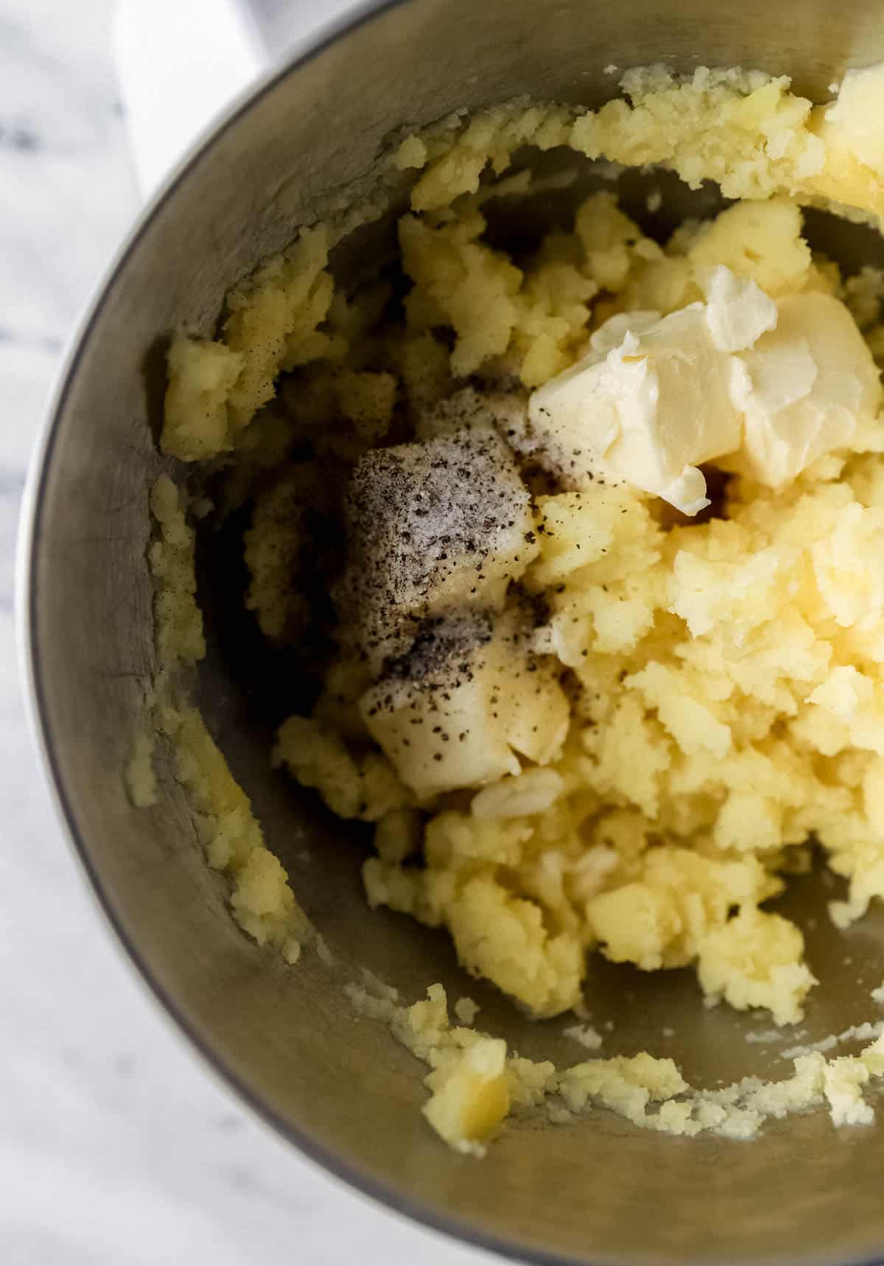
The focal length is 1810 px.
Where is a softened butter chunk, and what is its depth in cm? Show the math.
Position in the image: (432, 536)
Endpoints: (356, 637), (500, 440)
Span in the image = √((500 − 356)² + (637 − 440)²) = 244 px
Real span ≈ 4.4 cm
Distance from the camera = focal length × real span / span in the image = 1810 × 4.4 / 244 = 32.6 cm
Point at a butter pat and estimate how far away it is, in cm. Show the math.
Position in the image: (711, 391)
Endpoints: (533, 429), (870, 359)
Span in the image = √((870 − 533)² + (429 − 359)²) = 344 px
Real span ≈ 6.1 cm
Distance from the camera = focal length × real span / span in the image = 1810 × 6.1 / 344 = 32.1 cm
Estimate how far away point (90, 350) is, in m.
0.259
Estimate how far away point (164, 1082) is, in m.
0.349
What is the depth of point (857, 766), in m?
0.338
